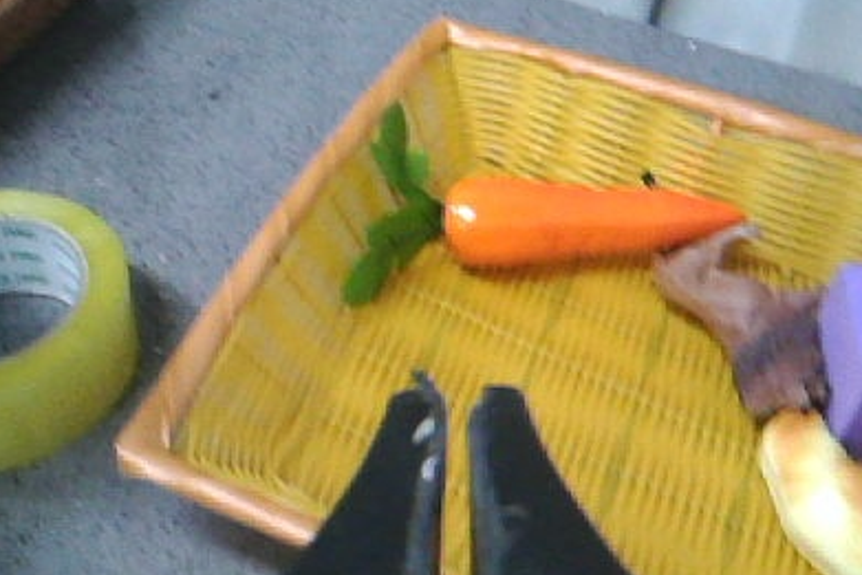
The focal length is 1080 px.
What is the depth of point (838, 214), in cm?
49.7
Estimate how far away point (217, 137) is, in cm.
56.4
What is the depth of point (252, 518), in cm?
34.0
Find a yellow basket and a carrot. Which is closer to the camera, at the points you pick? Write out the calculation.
Yellow basket: pixel (256, 421), depth ~ 40.5 cm
Carrot: pixel (501, 219), depth ~ 47.6 cm
Compare the depths: 40.5 < 47.6
Closer to the camera: yellow basket
